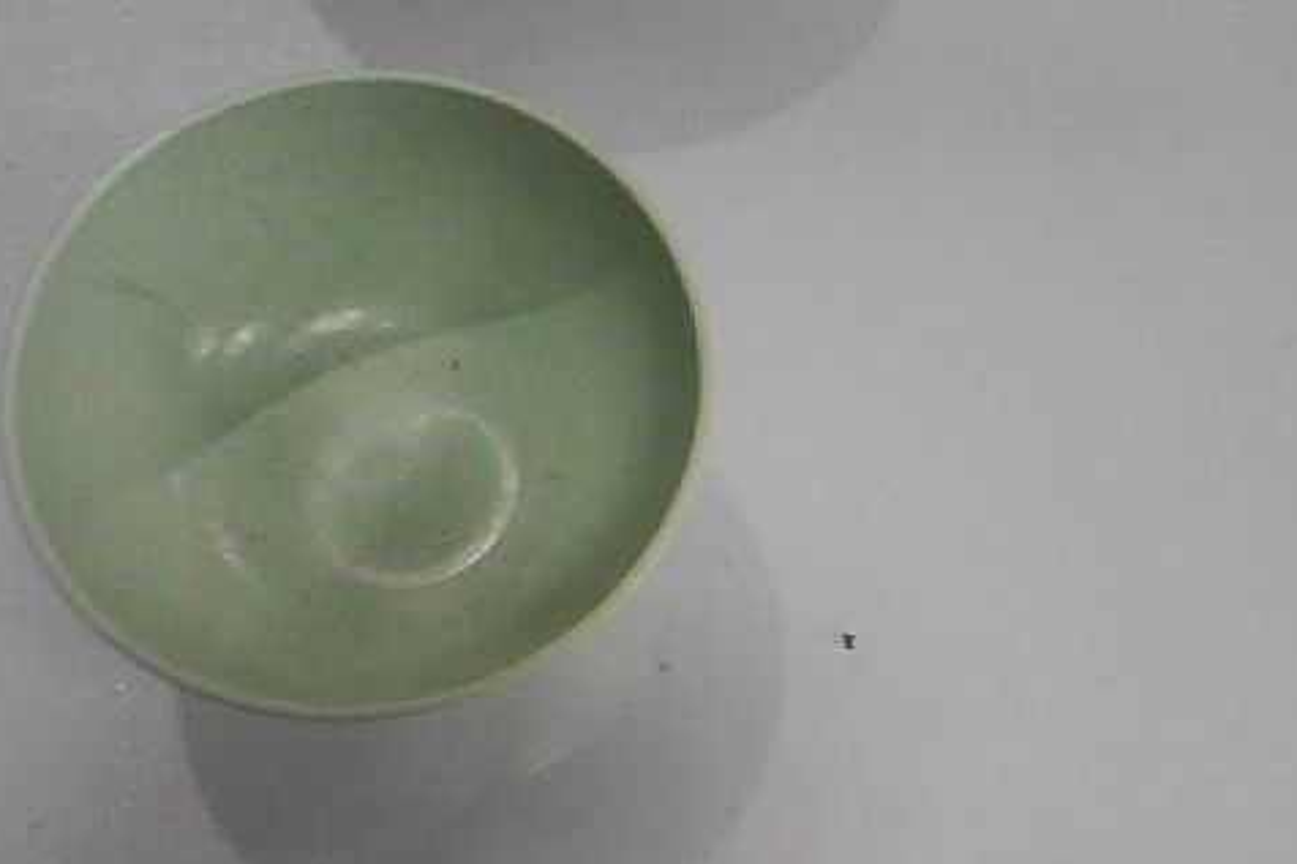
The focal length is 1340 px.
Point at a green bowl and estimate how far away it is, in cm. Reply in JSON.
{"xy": [355, 374], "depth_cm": 32.9}
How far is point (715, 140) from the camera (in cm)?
35.2
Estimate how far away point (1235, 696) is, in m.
0.316
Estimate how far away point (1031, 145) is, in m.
0.356
